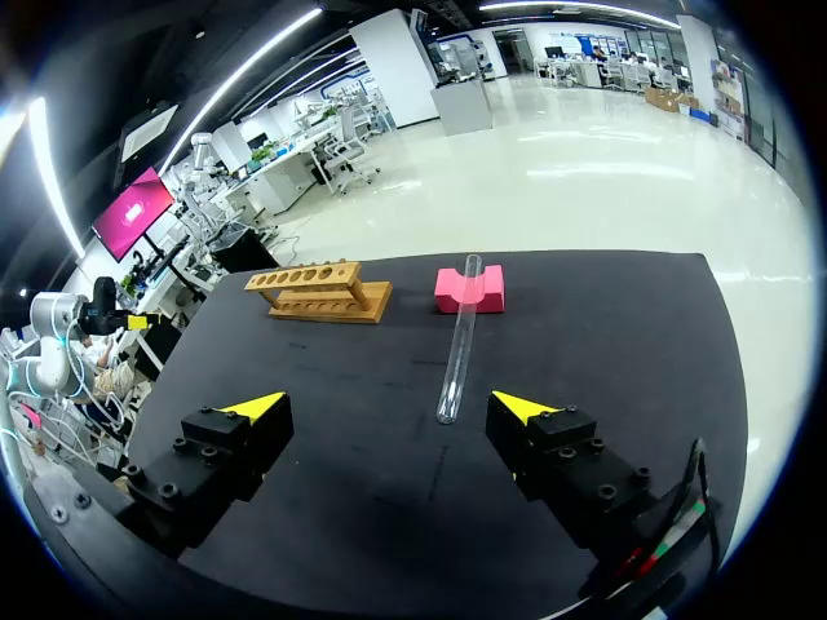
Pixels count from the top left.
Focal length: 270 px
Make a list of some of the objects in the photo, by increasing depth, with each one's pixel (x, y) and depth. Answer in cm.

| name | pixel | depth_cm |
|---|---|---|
| clear glass test tube | [449, 404] | 25.9 |
| pink block | [450, 286] | 31.8 |
| wooden test tube rack | [332, 292] | 43.4 |
| white office chair | [346, 151] | 287.5 |
| white desk | [277, 185] | 331.1 |

